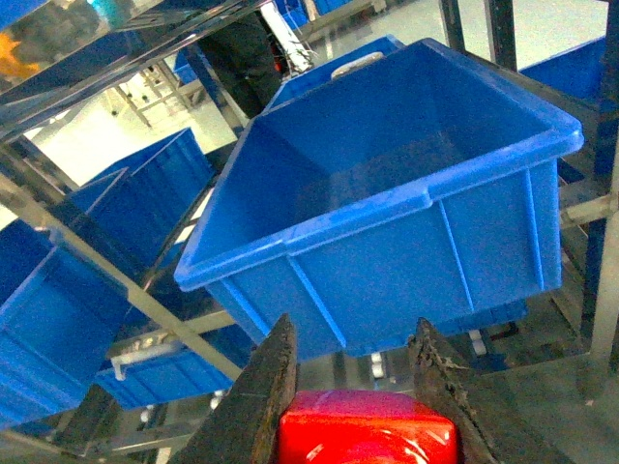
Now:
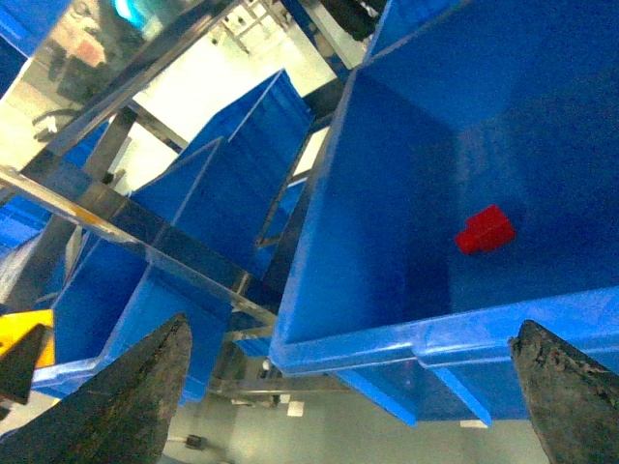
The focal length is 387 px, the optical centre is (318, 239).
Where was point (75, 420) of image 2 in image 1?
on the gripper
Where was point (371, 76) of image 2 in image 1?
[265, 125]
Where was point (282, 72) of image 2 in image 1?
[188, 129]
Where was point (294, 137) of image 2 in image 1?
[194, 185]
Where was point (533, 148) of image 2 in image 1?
[381, 183]
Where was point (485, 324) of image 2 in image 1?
[327, 218]
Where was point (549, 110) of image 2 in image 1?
[392, 161]
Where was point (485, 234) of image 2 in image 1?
hidden
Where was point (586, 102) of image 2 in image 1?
[413, 156]
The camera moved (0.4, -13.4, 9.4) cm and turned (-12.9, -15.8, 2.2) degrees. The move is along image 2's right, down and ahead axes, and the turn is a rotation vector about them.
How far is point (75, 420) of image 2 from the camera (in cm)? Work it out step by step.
In image 1: it moves with the camera, so can't triangulate
Depth ≈ 6.3 cm
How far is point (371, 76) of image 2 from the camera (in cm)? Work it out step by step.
In image 1: (265, 125)
Lens distortion: small
With the camera's turn undone = (265, 125) rotated by (12.9, 15.8, -2.2) degrees = (366, 22)
Disparity in y = 22 − 76 = -54 px
Pixels from centre = 22 − 239 = -217 px
Depth = (focal length × move down − pixels from centre × move ahead) ÷ disparity = (387 × (-13.4) − (-217) × 9.4) ÷ (-54) = (-5185.8 − (-2039.8)) ÷ (-54) = -3146 ÷ (-54) = 58.3 cm
